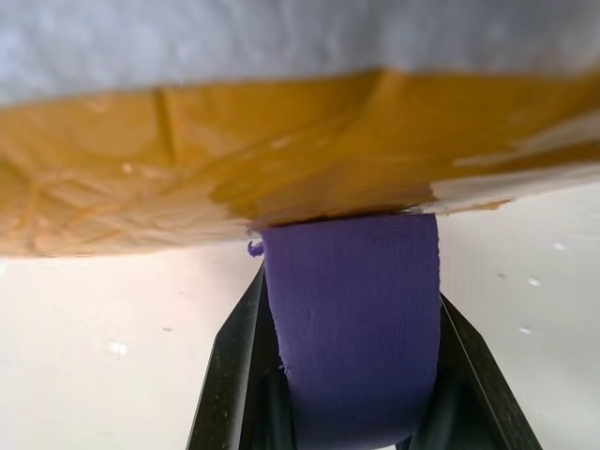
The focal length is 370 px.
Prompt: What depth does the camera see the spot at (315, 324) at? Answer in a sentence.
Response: The estimated depth of the spot at (315, 324) from the camera is 0.060m.

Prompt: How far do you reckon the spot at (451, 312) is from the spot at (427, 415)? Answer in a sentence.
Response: The 3D distance between the spot at (451, 312) and the spot at (427, 415) comes to 0.021m.

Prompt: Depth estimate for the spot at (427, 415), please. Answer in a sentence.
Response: The spot at (427, 415) is at a depth of 0.065m.

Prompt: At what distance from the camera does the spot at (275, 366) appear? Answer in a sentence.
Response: The spot at (275, 366) appears at a camera distance of 0.062m.

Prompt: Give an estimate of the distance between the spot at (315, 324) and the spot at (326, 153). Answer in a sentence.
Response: The distance of the spot at (315, 324) from the spot at (326, 153) is about 0.029m.

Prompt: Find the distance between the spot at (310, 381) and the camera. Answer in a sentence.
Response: The depth of the spot at (310, 381) is 0.061m.

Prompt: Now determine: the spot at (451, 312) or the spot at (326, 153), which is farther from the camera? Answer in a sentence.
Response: In this photo, of the spot at (451, 312) and the spot at (326, 153), the more distant one is the spot at (451, 312).

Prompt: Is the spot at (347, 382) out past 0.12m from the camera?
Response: no

